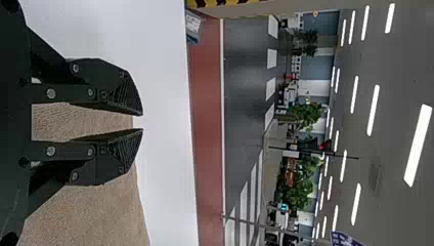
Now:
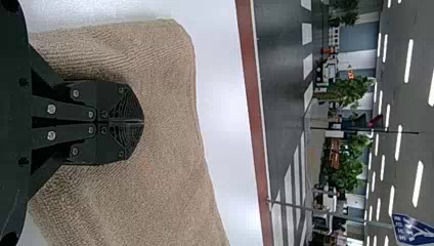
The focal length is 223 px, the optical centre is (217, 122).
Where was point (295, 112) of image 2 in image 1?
[255, 130]
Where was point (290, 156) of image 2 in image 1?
[247, 173]
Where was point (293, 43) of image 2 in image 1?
[258, 66]
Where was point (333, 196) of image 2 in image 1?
[285, 213]
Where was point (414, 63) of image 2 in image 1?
[358, 96]
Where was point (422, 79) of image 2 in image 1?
[363, 111]
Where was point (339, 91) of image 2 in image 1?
[297, 115]
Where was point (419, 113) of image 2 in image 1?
[360, 141]
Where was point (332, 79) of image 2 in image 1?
[291, 103]
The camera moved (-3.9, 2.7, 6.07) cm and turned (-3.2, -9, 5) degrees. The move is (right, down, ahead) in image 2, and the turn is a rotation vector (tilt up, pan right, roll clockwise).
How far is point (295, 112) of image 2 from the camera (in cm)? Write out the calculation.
Same point in image 1: (255, 130)
Lens distortion: small
Without the rotation = (255, 130) rotated by (3.2, 9, -5) degrees = (292, 113)
Disparity in x = 292 - 295 = -3 px, too small to triangulate
Depth ≈ 522.7 cm
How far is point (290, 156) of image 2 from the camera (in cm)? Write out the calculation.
Same point in image 1: (247, 173)
Lens distortion: small
Without the rotation = (247, 173) rotated by (3.2, 9, -5) degrees = (287, 157)
Disparity in x = 287 - 290 = -3 px, too small to triangulate
Depth ≈ 481.9 cm
